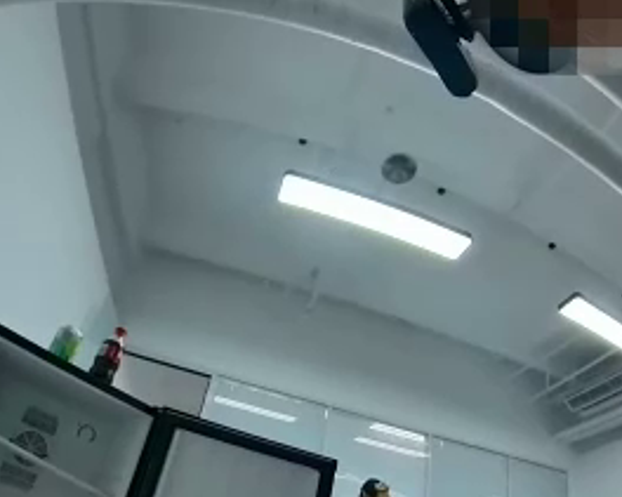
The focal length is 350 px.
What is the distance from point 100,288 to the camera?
2573 millimetres

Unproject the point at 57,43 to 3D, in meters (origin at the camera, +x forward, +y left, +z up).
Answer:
(1.467, 1.144, 1.111)

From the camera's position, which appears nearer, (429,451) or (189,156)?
(189,156)

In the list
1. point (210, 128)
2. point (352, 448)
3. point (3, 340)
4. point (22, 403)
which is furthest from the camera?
point (352, 448)

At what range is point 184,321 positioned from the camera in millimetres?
3367

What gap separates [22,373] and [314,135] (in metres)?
2.446

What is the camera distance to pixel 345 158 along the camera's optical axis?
2.888m

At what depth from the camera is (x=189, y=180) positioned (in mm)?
3121

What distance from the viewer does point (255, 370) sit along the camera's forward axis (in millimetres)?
3301

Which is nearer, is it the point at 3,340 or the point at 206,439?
the point at 3,340

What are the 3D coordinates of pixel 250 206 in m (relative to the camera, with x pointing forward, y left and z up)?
(3.266, 0.525, 0.391)

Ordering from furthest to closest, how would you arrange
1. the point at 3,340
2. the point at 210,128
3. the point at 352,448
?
the point at 352,448 > the point at 210,128 > the point at 3,340

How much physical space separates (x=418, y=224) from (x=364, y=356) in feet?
6.094

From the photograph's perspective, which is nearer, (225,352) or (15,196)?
(15,196)

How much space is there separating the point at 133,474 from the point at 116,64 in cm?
267.5

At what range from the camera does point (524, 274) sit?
134.00 inches

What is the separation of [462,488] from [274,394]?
2.347m

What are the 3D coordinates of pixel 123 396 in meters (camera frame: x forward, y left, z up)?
(0.639, 0.394, -0.306)

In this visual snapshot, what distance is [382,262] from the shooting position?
3550 millimetres

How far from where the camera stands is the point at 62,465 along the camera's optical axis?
60.5cm

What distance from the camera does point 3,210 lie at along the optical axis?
122.1 cm

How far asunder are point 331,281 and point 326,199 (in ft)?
5.238

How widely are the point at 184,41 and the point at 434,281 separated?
9.707ft
